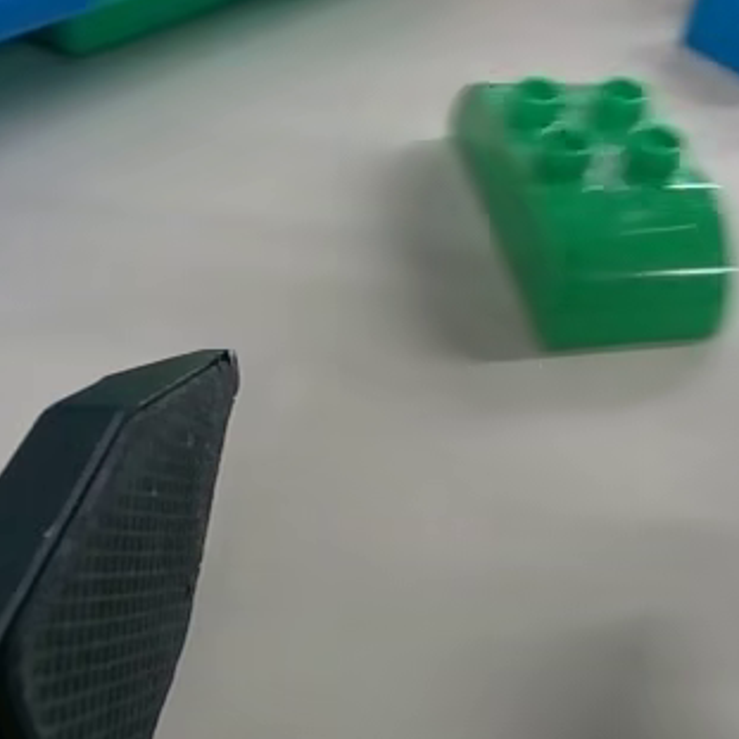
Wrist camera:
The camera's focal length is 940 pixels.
Q: narrower than 0.02 m, the large green block?
A: No
Q: Distance of the large green block from the lens?
A: About 0.147 m
